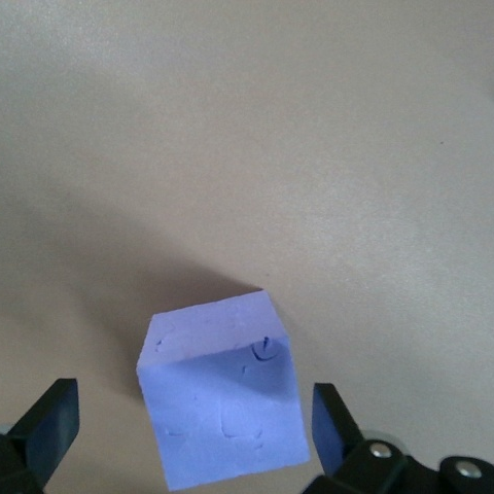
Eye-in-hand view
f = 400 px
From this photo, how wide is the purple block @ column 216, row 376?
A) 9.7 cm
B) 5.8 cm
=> B
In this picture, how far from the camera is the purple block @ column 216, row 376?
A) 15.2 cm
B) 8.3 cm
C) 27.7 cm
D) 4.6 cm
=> A
